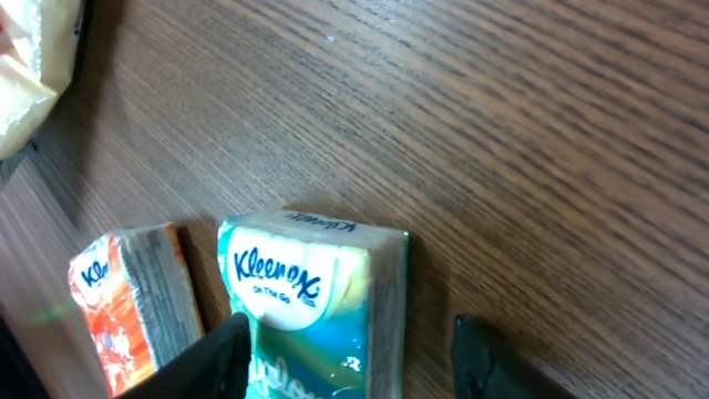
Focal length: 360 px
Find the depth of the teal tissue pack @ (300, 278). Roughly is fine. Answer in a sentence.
It's roughly 9 cm from the lens.
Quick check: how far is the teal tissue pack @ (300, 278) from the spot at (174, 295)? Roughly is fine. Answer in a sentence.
It comes to 9 cm.
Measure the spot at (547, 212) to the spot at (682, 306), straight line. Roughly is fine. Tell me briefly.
3 cm
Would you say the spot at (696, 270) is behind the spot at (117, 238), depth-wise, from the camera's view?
no
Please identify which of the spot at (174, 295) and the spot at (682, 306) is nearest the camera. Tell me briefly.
Looks like the spot at (682, 306).
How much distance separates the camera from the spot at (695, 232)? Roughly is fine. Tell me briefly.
Depth: 7 cm.
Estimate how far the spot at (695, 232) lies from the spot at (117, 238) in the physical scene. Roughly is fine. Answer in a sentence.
It's about 17 cm.
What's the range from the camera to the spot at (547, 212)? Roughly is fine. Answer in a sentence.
It's about 8 cm away.
